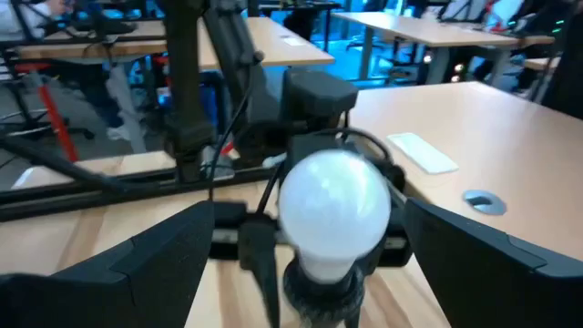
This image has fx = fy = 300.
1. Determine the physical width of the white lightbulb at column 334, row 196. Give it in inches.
2.3 inches
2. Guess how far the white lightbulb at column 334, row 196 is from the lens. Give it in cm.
14.2 centimeters
